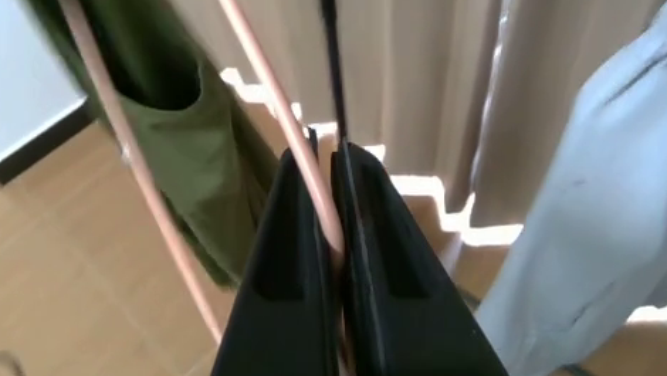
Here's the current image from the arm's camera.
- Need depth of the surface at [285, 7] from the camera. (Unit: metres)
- 0.994 m
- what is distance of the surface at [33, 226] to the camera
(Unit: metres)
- 1.470 m
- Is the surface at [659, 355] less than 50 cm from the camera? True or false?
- false
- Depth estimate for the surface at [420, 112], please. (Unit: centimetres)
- 98.8 cm
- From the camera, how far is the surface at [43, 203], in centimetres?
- 152.1 cm
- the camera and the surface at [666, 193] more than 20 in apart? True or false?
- false
